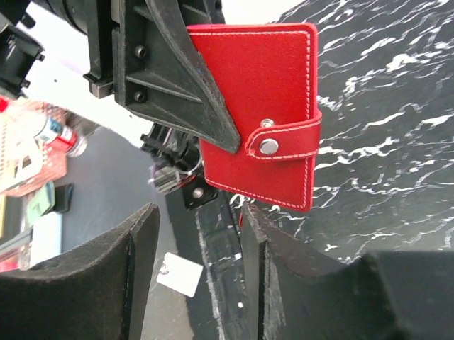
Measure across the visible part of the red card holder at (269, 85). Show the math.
Physical span ~ 10.2 cm
Edges: (252, 25), (261, 201)
Span in pixels = sqrt((261 - 252)**2 + (201 - 25)**2) = 176 px
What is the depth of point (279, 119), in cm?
16.2
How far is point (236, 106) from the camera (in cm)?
17.3
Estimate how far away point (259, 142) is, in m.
0.165
